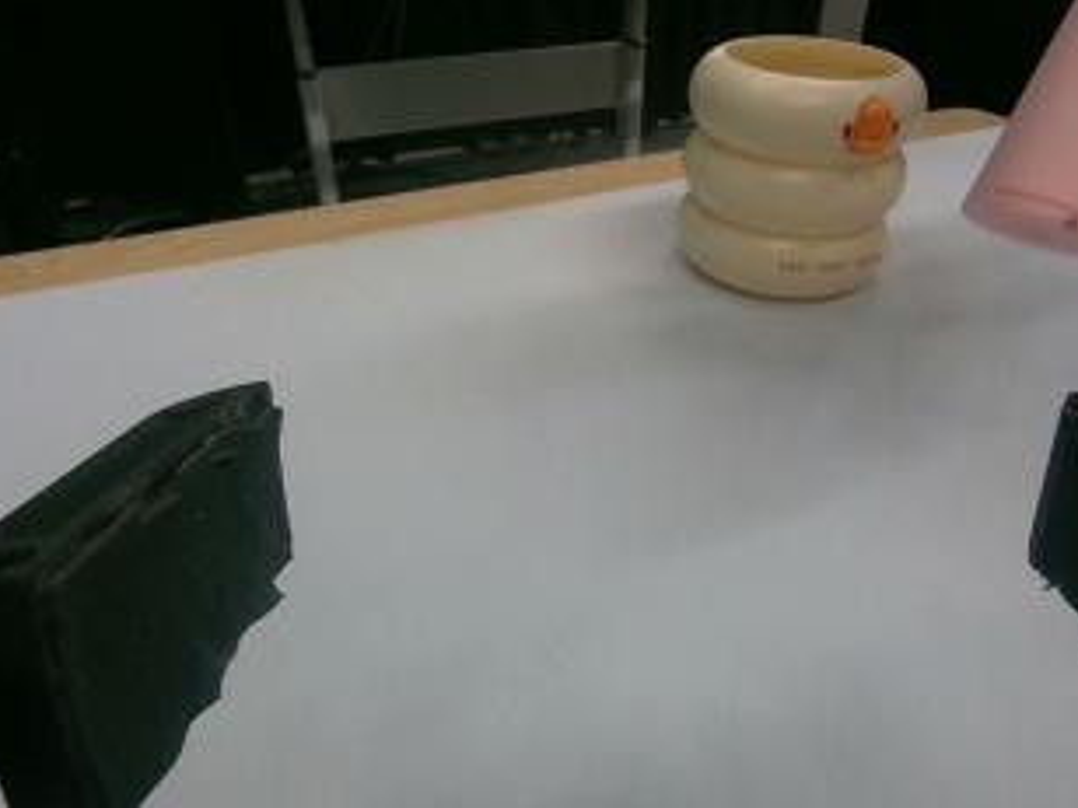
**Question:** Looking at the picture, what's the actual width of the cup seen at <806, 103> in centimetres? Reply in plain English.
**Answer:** Approximately 9.6 centimetres.

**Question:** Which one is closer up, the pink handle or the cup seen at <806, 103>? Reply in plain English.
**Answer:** The pink handle is closer to the camera.

